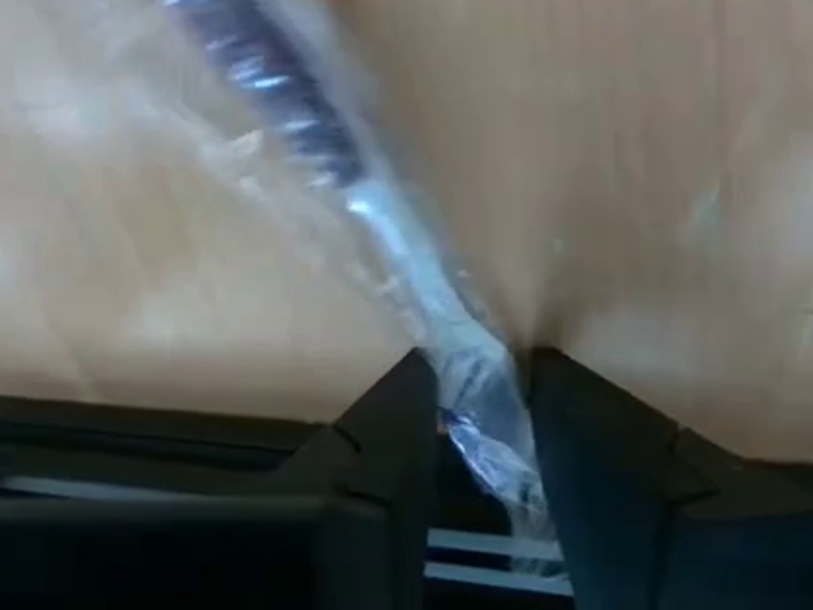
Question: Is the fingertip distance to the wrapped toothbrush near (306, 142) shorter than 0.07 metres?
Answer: Yes

